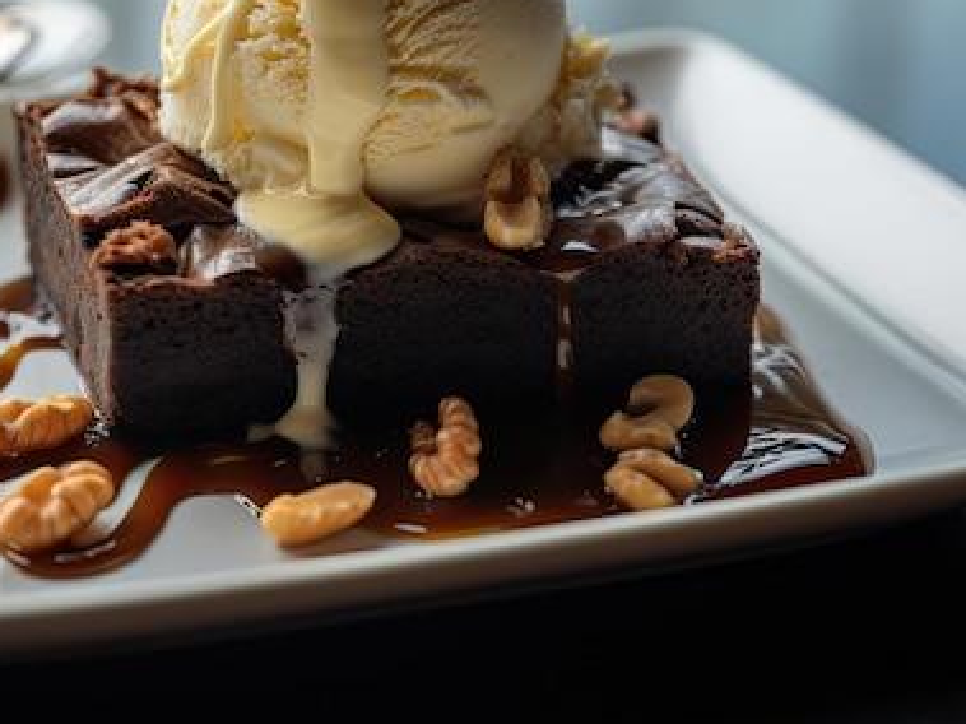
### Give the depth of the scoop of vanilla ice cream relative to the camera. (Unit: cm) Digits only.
37.4

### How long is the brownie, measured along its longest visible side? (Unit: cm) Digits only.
8.9

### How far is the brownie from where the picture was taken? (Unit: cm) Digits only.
37.4

